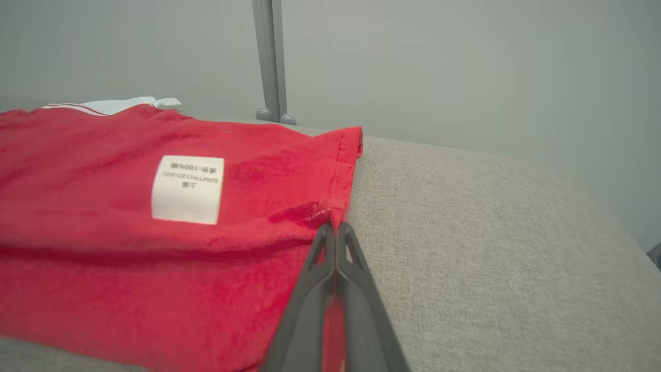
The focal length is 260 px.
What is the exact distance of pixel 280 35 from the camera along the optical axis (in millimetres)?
495

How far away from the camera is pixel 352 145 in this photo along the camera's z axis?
236 millimetres

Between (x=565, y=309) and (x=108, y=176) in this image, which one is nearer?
(x=565, y=309)

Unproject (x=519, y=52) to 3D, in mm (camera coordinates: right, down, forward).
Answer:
(324, -265, 420)

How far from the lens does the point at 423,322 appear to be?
0.143m

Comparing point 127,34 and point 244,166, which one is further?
point 127,34

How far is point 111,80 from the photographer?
63.6 cm

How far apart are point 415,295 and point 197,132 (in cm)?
24.2

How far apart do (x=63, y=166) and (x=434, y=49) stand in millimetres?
538

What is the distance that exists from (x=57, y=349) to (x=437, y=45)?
58.2cm

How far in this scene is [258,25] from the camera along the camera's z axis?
0.499 meters

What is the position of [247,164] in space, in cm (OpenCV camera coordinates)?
(-7.0, -3.6, 21.3)

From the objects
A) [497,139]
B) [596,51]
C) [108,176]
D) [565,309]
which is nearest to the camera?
[565,309]

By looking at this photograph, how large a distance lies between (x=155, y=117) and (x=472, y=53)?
50.1cm

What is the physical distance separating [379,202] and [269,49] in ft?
1.590

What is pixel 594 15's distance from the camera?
1.185ft

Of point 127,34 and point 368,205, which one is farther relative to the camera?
point 127,34

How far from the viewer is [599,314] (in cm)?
15.8

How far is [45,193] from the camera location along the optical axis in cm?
18.0

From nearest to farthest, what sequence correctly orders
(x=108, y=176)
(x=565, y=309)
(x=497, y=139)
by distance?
(x=565, y=309)
(x=108, y=176)
(x=497, y=139)

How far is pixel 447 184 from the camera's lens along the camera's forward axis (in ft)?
0.807

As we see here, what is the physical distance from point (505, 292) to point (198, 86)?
0.711 m

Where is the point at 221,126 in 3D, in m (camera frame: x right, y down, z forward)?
(-0.111, -0.082, 0.257)
